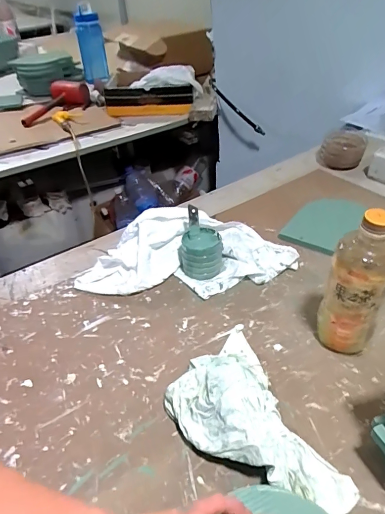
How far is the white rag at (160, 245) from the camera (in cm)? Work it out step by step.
Edges: (97, 259), (297, 267)
True span ≈ 34.1 cm
Span in the image = √((297 − 97)² + (267 − 259)²) = 200 px
Focal length ≈ 390 px
Distance = focal length × true span / span in the image = 390 × 34.1 / 200 = 66.5 cm
